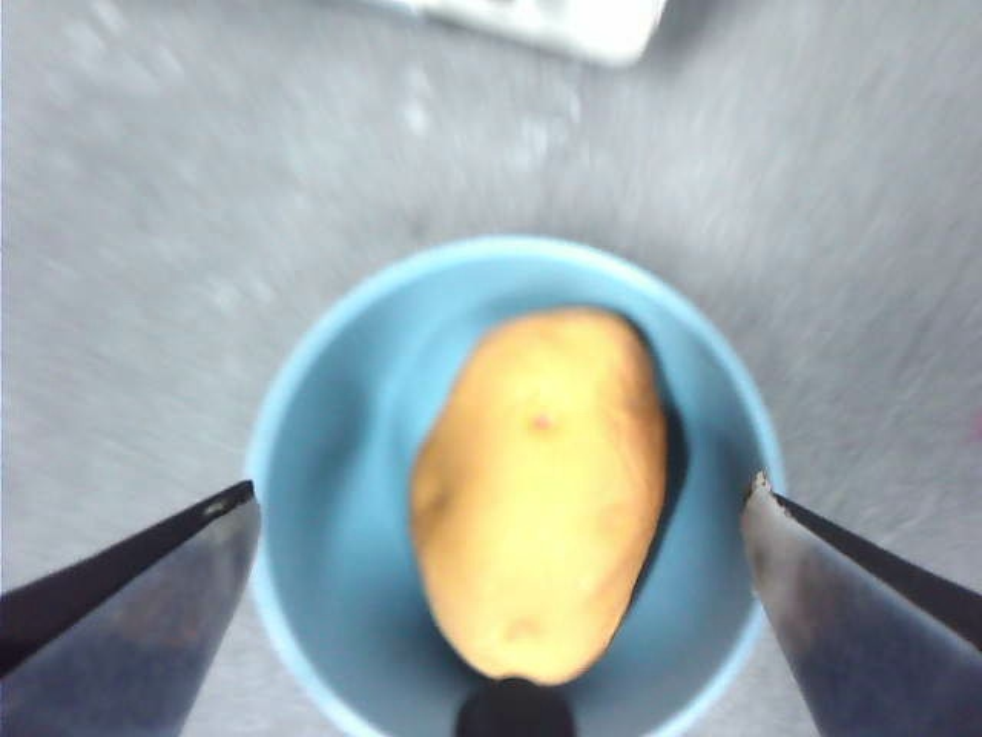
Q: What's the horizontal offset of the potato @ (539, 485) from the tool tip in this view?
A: Right 8 mm
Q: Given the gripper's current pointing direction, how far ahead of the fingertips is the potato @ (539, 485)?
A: 19 mm
